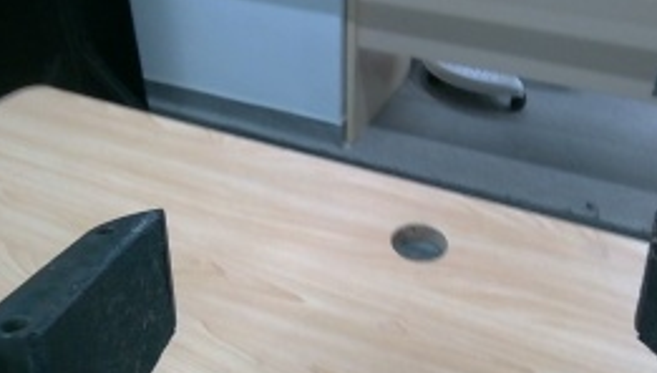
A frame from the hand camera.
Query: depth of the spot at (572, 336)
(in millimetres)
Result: Around 389 millimetres
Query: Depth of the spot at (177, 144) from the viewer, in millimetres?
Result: Around 604 millimetres
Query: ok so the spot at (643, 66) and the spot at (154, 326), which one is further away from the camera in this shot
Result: The spot at (643, 66)
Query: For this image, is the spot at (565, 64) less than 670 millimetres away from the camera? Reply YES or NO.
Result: NO
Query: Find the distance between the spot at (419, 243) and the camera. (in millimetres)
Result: Around 474 millimetres
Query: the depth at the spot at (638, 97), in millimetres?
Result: Around 1321 millimetres
